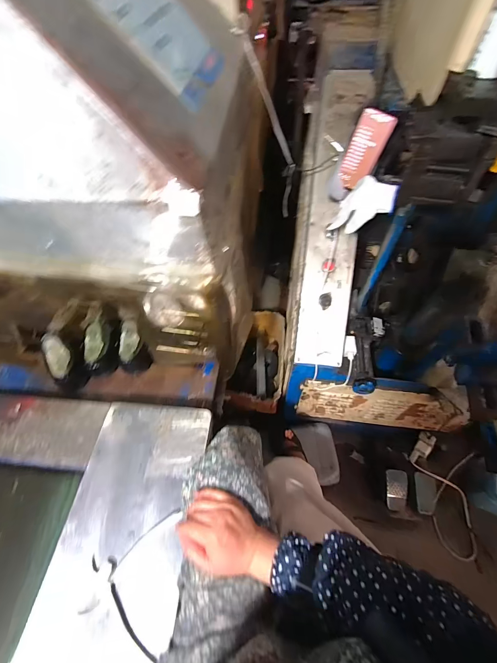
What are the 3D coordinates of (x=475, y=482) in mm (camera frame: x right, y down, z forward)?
(864, 576, 1160)

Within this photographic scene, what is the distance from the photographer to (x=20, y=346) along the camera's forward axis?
805mm

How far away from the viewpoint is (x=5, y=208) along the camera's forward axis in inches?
15.54

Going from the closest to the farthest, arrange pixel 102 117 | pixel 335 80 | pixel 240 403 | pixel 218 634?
pixel 102 117, pixel 218 634, pixel 335 80, pixel 240 403

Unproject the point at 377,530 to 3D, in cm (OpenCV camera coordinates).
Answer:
(49.1, 75.6, 116.0)

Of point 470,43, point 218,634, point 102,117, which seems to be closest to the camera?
point 102,117

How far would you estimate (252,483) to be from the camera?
0.522 metres

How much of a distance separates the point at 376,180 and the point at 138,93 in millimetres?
435

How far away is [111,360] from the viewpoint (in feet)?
2.557

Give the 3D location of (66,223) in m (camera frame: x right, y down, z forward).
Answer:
(-0.241, -0.143, 0.402)

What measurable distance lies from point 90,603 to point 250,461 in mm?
324

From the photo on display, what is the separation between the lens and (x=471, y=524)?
118.6cm

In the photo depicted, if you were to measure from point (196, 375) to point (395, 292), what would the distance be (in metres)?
0.912

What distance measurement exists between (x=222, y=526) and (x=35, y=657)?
13.00 inches

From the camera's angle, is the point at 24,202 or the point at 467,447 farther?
the point at 467,447

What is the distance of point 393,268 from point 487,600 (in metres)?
1.316

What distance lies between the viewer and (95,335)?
0.747 m

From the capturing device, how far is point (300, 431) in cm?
122.7

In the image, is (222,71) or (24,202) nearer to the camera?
(24,202)

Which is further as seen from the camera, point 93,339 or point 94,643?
point 93,339

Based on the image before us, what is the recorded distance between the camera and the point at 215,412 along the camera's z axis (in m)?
0.896

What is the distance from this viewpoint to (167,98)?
1.220 ft

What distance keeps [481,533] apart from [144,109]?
5.413 ft
